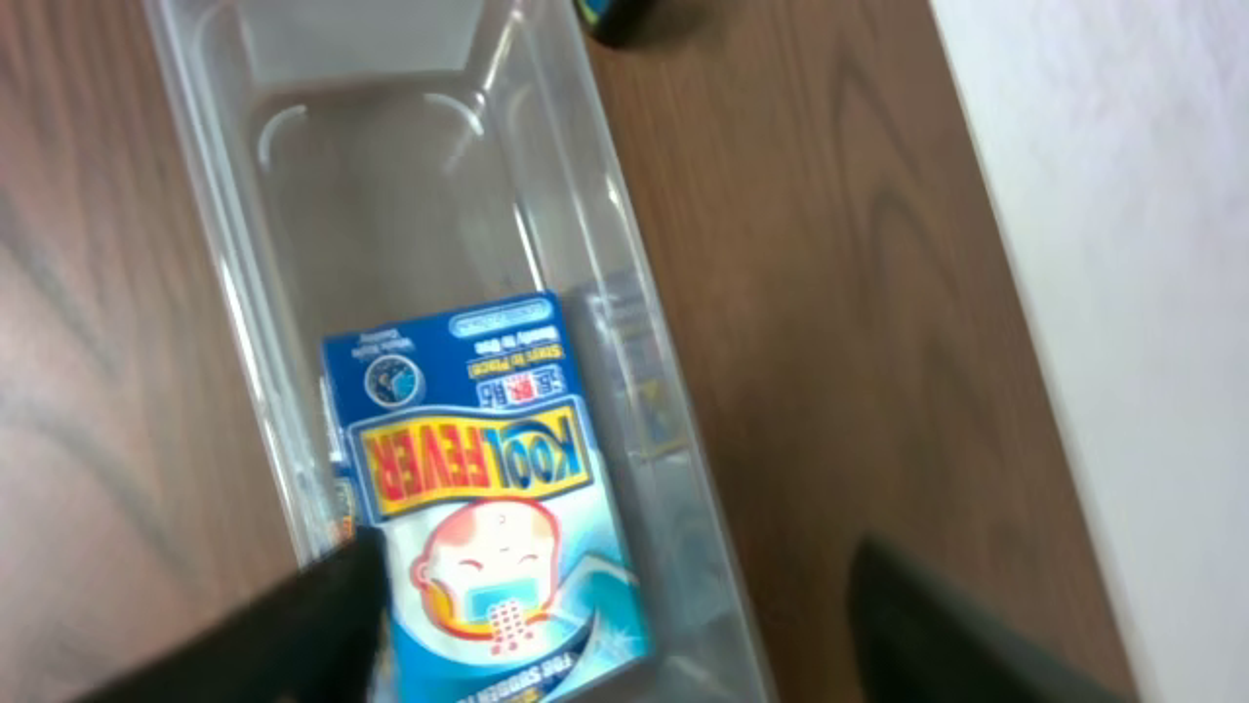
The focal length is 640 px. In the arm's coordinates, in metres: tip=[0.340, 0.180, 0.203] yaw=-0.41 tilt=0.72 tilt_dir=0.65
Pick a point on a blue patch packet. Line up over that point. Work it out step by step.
Blue patch packet: at (465, 457)
Spot straight below the gripper: (447, 508)
Error right in the picture ≈ 0.006 m
Error up in the picture ≈ 0.021 m
Picture right, in the arm's axes = (cos(yaw), sin(yaw)) = (cos(-0.41), sin(-0.41)) = (0.917, -0.399)
Picture up, in the arm's axes = (-sin(yaw), cos(yaw)) = (0.399, 0.917)
Move = error right · picture right + error up · picture up = 0.006 · (0.917, -0.399) + 0.021 · (0.399, 0.917) = (0.014, 0.017) m
Target = tip + move = (0.340, 0.180) + (0.014, 0.017) = (0.354, 0.197) m
Length of the move = √(0.014² + 0.017²) = 0.022 m
Lined up to begin with (within 0.02 m)? 0.022 ≥ 0.02, so no
